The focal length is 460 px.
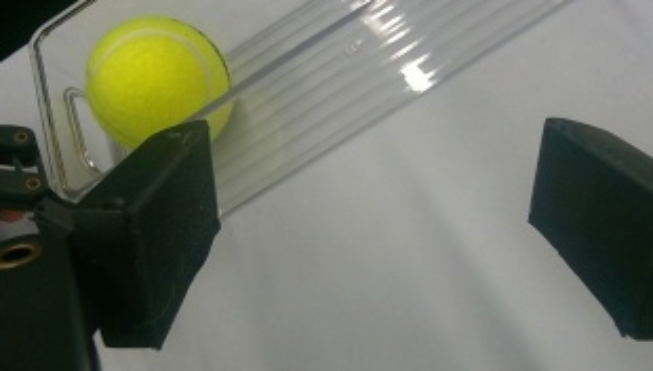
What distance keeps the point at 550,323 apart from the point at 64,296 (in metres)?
0.164

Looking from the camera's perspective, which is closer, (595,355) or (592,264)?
(592,264)

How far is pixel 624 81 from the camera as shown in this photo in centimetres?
19.1

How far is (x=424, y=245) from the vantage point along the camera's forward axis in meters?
0.195

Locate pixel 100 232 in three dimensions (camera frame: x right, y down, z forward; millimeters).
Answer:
(-34, 7, 70)

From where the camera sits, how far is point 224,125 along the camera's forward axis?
238mm

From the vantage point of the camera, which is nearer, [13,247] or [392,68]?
[13,247]

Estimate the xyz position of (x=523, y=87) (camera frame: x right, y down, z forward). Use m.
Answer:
(0.091, -0.045, 0.206)

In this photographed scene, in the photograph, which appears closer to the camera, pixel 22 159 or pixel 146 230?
pixel 146 230

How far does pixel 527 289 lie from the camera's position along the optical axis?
176 millimetres

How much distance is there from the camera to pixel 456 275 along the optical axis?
186mm

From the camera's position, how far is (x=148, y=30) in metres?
0.201

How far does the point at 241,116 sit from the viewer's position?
9.79 inches

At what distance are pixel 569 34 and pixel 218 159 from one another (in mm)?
185

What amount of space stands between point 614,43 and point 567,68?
0.93 inches

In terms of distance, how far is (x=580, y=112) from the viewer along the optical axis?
19.3 cm

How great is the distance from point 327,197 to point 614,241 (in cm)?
14.8
